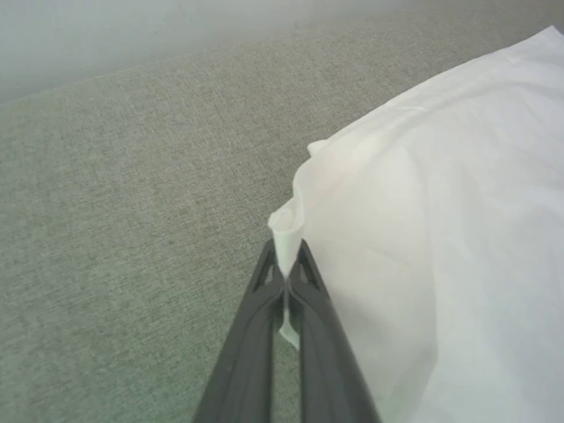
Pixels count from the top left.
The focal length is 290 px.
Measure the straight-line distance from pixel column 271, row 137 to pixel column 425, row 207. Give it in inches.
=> 3.8 inches
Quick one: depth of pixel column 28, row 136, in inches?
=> 6.5 inches
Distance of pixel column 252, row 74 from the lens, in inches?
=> 7.9 inches
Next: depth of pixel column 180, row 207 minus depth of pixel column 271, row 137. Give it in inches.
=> -1.0 inches
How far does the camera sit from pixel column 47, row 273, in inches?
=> 5.3 inches
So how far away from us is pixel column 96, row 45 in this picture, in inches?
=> 10.1 inches
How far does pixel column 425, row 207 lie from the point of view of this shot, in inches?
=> 6.0 inches
